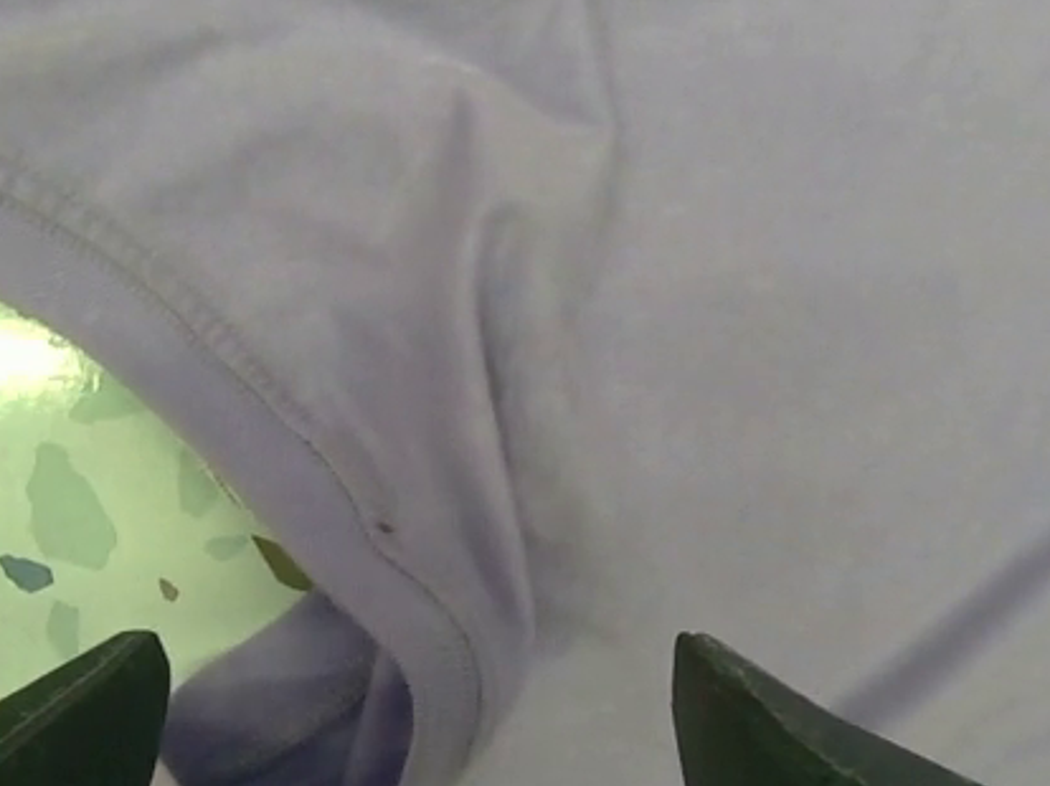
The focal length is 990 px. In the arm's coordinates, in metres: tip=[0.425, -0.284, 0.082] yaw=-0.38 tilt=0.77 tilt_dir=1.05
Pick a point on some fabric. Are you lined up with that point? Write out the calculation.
Fabric: pixel (632, 259)
Where the gripper would land if it went straight down: (385, 578)
Gap right in the image ~ 0.053 m
Gap up in the image ~ 0.070 m
Image right, in the arm's axes = (cos(yaw), sin(yaw)) = (cos(-0.38), sin(-0.38)) = (0.929, -0.371)
Image up, in the arm's axes = (-sin(yaw), cos(yaw)) = (0.371, 0.929)
Move = gap right * image right + gap up * image up = 0.053 * (0.929, -0.371) + 0.070 * (0.371, 0.929) = (0.075, 0.045) m
Goal = tip + move = (0.425, -0.284) + (0.075, 0.045) = (0.500, -0.239) m
Length of the move = sqrt(0.075**2 + 0.045**2) = 0.087 m
Lined up (within 0.02 m)? 0.087 >= 0.02, so no
